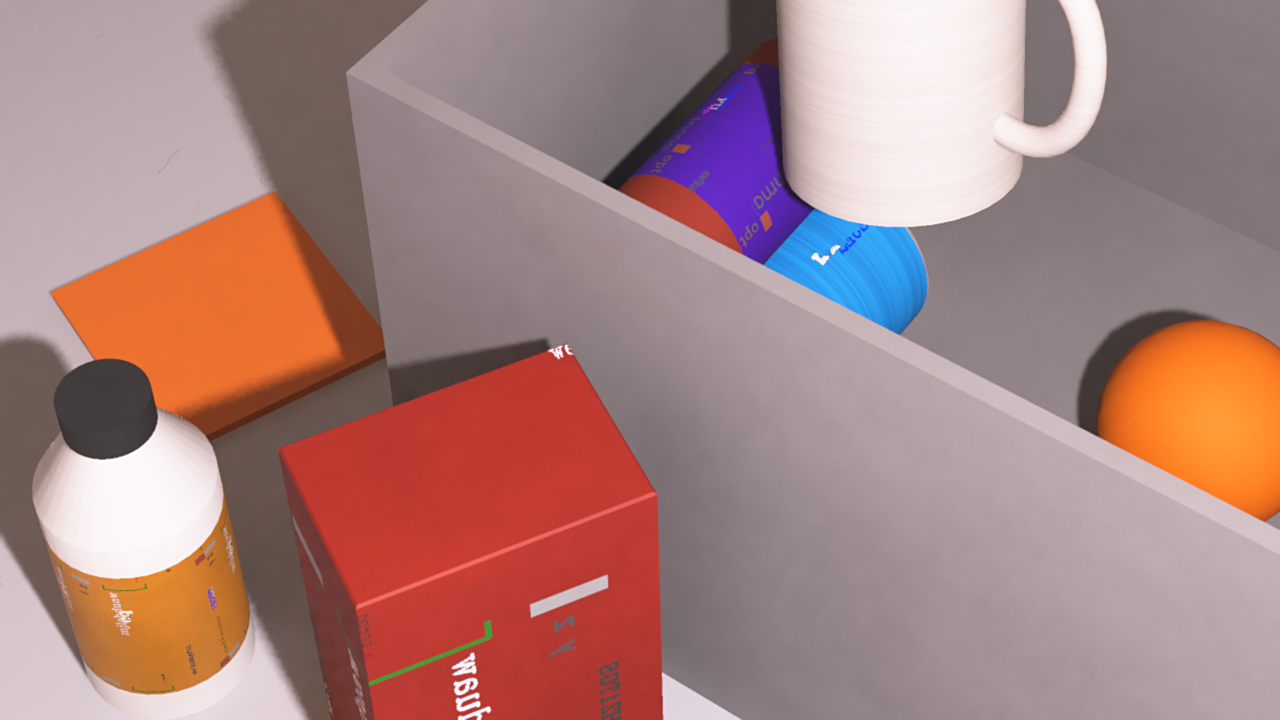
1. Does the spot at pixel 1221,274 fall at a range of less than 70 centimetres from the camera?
No.
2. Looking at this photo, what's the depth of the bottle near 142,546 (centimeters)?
84.1 centimetres.
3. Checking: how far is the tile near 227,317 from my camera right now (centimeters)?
102.4 centimetres.
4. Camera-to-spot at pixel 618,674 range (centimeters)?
80.9 centimetres.
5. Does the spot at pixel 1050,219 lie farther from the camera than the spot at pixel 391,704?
Yes.
